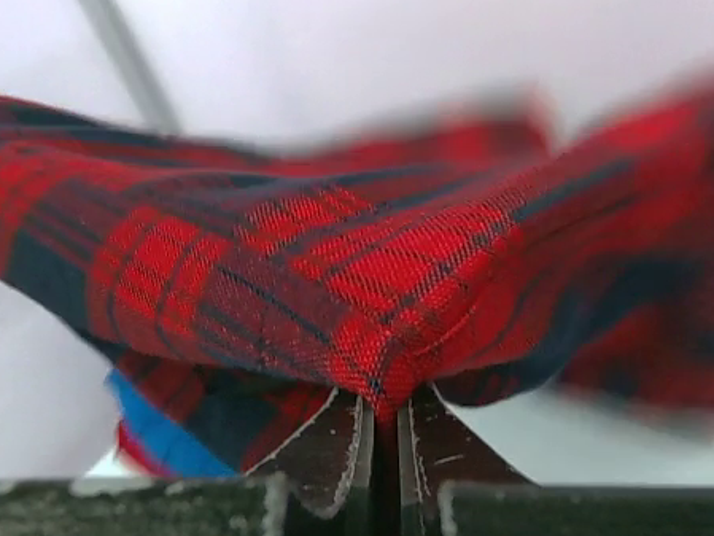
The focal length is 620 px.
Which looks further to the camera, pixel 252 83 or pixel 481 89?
pixel 252 83

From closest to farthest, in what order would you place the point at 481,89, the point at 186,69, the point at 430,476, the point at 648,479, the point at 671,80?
the point at 430,476
the point at 671,80
the point at 481,89
the point at 648,479
the point at 186,69

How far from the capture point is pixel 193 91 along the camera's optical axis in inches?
29.06

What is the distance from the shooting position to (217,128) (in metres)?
0.755

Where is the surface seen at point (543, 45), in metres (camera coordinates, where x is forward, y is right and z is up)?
(0.442, 0.133, 0.159)

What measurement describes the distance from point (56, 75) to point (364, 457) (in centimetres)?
77.6

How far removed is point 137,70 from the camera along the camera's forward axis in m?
0.781

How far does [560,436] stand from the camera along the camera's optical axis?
65.7cm

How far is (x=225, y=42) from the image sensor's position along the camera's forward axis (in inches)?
25.62

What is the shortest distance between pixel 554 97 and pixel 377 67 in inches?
6.39

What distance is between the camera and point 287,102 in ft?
2.126

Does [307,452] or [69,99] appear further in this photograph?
[69,99]

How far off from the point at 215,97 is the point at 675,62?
0.495 m

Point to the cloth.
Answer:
(355, 293)

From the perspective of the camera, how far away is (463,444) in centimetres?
8.7

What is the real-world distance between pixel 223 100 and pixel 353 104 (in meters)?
0.195

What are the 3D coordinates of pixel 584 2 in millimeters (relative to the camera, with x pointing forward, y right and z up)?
(408, 150, 176)

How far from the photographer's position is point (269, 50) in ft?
2.029
